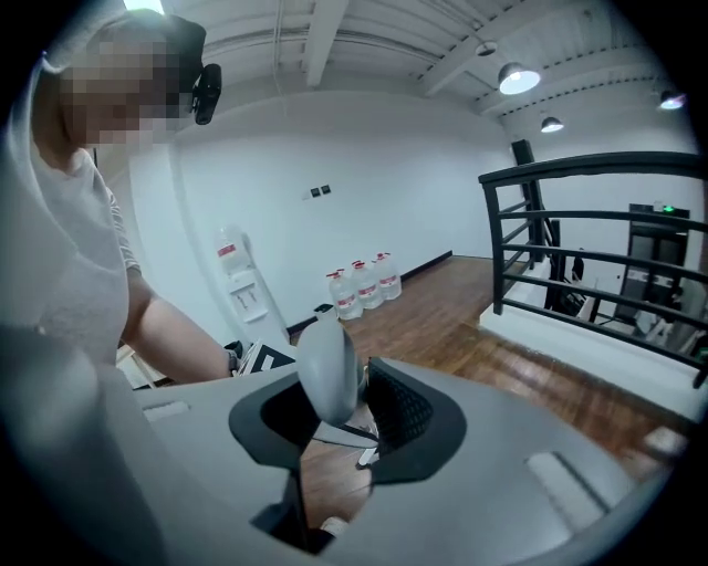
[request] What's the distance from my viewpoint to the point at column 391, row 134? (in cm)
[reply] around 187.4 centimeters
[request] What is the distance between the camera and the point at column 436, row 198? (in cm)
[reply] around 221.3 centimeters
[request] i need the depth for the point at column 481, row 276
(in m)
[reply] around 1.558 meters
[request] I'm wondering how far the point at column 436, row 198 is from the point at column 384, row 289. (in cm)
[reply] around 161.3 centimeters
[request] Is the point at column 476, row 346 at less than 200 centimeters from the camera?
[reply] yes
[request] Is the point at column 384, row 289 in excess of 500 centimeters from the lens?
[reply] no
